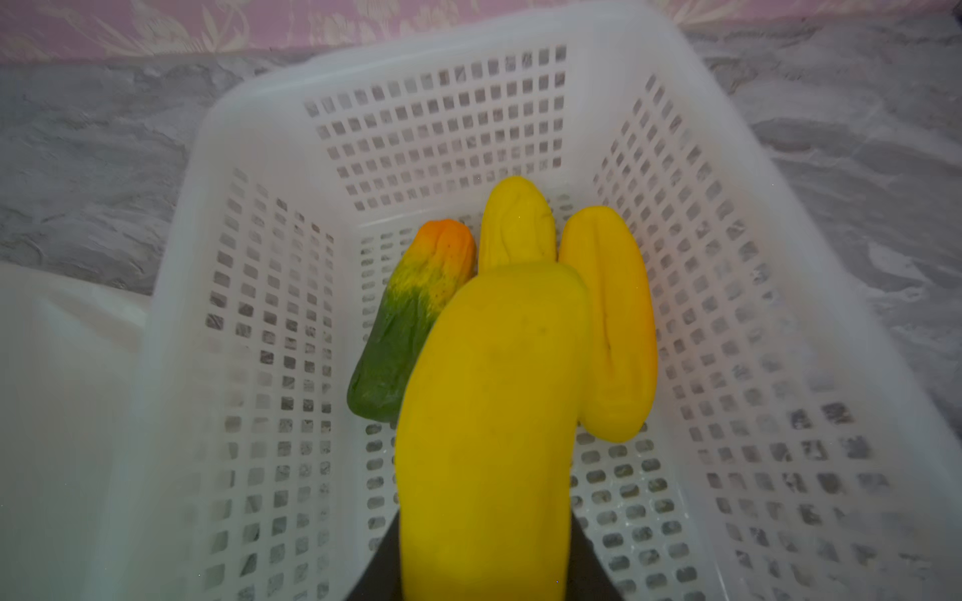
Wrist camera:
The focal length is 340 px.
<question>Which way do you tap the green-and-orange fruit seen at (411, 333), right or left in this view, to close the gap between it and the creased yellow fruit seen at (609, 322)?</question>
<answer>right</answer>
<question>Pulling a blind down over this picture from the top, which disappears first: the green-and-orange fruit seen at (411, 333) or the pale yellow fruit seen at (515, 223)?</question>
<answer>the pale yellow fruit</answer>
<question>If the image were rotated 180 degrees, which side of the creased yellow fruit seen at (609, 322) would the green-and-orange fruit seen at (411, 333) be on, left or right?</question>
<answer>right</answer>
